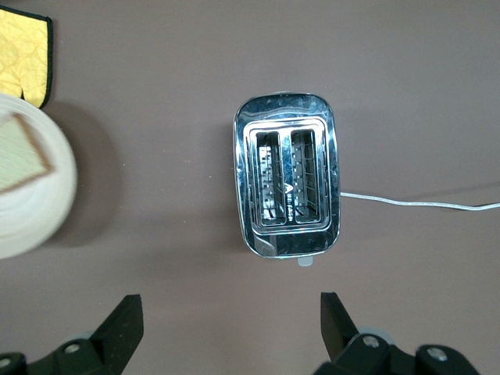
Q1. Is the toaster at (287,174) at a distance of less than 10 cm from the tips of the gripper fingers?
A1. no

